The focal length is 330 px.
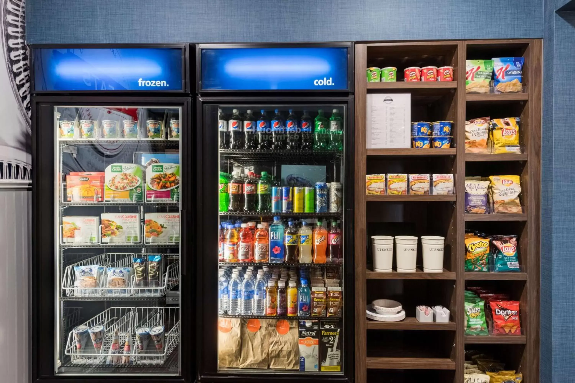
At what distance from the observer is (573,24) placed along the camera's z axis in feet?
6.31

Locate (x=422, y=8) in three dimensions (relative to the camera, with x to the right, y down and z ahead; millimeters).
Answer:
(828, -1124, 2027)

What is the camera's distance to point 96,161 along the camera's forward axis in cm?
217

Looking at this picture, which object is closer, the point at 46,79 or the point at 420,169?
the point at 46,79

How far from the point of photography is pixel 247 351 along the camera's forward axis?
2.13 metres

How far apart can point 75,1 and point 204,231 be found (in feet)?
5.47

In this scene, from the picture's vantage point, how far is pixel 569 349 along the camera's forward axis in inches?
76.1

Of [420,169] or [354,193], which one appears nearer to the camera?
[354,193]

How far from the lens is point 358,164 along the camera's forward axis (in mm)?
2004

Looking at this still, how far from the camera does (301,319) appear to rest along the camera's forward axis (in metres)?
2.08

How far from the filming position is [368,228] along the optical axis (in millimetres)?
2400

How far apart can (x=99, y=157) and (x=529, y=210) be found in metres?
2.74

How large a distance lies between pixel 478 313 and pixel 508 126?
1193mm

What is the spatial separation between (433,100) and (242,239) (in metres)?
1.66

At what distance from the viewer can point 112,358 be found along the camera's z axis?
2.08 meters

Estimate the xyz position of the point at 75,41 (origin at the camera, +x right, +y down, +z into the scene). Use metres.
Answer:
(-1.32, -0.94, 2.06)

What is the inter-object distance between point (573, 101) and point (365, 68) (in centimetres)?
121

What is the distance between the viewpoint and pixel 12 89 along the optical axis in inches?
77.7

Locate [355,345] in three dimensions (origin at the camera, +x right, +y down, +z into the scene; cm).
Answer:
(42, 95, 203)

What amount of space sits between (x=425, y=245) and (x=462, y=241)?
212 millimetres
